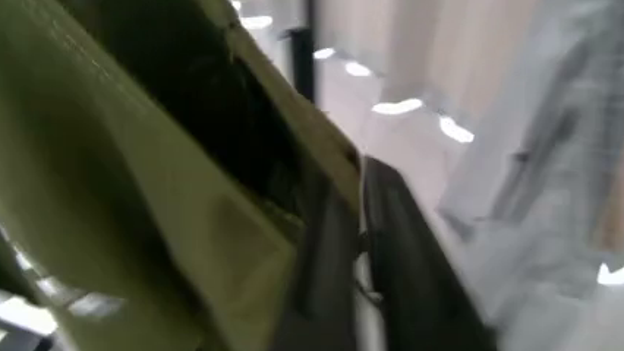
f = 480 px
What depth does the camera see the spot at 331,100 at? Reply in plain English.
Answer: The camera is separated from the spot at 331,100 by 1.61 metres.
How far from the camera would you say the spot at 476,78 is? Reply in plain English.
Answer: Along the camera's viewing axis, the spot at 476,78 is 1.30 metres out.
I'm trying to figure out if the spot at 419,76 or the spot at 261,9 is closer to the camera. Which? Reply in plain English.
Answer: In this photo, of the spot at 419,76 and the spot at 261,9, the one closer to the camera is the spot at 419,76.
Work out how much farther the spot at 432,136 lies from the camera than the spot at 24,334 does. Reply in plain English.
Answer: The additional distance from the camera to the spot at 432,136, beyond the spot at 24,334, is 0.38 metres.
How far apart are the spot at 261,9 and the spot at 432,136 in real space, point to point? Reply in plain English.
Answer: The distance separating the spot at 261,9 and the spot at 432,136 is roughly 0.79 metres.
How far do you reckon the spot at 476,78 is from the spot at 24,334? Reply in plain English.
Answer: The estimated distance from the spot at 24,334 to the spot at 476,78 is 1.31 metres.
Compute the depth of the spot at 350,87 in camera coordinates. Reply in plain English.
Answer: From the lens, the spot at 350,87 is about 1.63 metres away.
